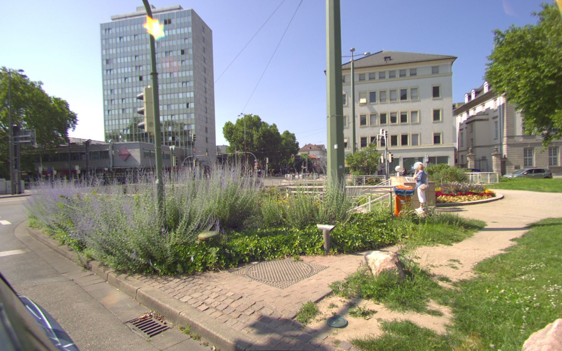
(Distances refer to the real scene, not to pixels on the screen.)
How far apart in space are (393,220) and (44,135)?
65.9 metres

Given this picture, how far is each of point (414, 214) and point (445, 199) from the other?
6.20 meters

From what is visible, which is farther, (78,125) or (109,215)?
(78,125)

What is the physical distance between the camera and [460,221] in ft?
22.2

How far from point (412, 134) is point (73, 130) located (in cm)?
6905

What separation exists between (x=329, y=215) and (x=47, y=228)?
7178mm

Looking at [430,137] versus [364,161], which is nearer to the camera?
[364,161]

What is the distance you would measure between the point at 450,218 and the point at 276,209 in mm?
4125

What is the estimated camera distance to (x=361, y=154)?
87.4ft

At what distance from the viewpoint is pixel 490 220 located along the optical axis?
7.80 meters

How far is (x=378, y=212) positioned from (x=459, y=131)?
2628 inches

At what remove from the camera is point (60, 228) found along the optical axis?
6.41m

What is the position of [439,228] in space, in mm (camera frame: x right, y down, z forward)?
(3465, 1106, 6227)

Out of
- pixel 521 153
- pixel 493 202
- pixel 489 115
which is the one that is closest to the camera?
pixel 493 202

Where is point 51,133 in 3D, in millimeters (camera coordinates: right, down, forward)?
(-41881, -7406, 54214)

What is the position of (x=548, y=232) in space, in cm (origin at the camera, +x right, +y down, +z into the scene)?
(523, 108, 561)

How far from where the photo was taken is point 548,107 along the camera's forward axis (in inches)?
827

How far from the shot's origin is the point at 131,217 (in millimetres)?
5947

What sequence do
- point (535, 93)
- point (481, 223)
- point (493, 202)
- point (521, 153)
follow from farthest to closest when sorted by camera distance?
1. point (521, 153)
2. point (535, 93)
3. point (493, 202)
4. point (481, 223)

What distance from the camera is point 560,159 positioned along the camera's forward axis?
43.5m

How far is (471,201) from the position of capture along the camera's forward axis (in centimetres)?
1199

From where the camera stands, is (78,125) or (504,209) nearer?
(504,209)

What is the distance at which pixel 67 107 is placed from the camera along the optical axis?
68.1 metres
